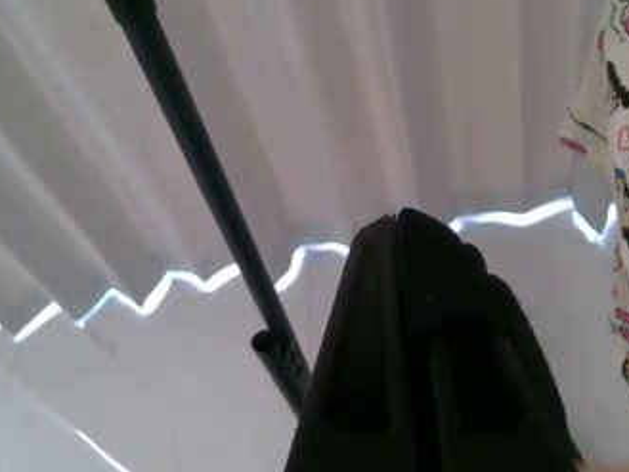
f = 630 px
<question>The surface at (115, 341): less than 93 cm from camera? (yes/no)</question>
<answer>no</answer>
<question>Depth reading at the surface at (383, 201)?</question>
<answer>152 cm</answer>
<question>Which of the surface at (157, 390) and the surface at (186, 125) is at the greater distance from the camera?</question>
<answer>the surface at (157, 390)</answer>
